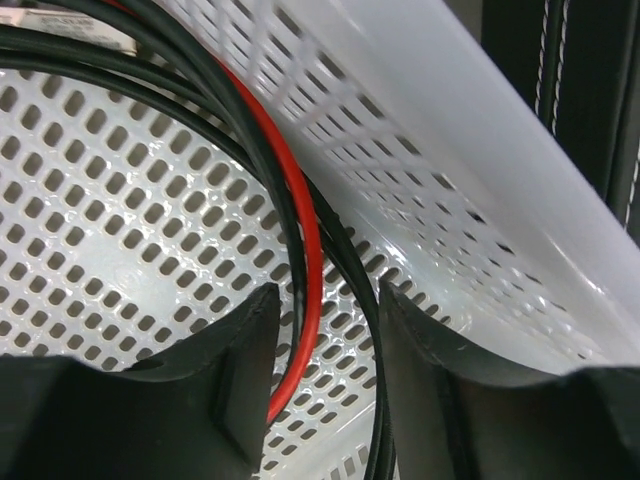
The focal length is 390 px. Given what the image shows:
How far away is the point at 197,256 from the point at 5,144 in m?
0.086

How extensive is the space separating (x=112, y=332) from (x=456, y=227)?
167 mm

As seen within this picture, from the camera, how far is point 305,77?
86 mm

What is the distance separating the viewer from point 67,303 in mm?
179

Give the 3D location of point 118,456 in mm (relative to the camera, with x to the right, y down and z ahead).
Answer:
(-24, 25, 44)

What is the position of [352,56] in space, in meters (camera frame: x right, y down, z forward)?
(0.004, -0.029, 0.061)

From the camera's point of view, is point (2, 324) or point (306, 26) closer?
point (306, 26)

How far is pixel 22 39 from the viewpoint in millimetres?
129

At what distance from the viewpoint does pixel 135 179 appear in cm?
16.1

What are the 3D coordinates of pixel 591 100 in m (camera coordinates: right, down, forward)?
(0.066, -0.035, 0.095)

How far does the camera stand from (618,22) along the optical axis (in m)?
0.086

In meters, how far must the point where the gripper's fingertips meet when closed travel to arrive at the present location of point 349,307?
0.041

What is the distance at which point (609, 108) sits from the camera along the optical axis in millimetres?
91

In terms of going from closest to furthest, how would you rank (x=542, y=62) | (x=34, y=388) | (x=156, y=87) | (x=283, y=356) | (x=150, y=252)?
(x=34, y=388)
(x=542, y=62)
(x=156, y=87)
(x=150, y=252)
(x=283, y=356)

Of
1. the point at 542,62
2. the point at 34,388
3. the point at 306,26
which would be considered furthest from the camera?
the point at 542,62

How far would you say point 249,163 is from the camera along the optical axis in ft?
0.507

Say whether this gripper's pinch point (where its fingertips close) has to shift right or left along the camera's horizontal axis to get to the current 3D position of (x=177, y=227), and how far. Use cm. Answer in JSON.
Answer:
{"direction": "left", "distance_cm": 6.5}

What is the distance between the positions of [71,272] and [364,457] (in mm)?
168

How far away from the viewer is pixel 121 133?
15.4 centimetres

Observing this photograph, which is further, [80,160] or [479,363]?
[80,160]

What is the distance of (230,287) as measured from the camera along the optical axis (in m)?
0.180

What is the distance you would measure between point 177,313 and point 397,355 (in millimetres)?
121

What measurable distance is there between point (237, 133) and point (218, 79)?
0.061 feet

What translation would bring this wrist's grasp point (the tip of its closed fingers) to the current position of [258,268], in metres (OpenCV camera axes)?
(-0.031, -0.007, 0.028)

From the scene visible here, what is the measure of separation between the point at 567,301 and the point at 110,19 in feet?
0.493

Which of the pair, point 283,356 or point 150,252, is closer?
point 150,252

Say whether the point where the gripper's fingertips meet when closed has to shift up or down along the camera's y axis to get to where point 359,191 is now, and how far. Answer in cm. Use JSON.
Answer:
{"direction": "up", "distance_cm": 3.9}
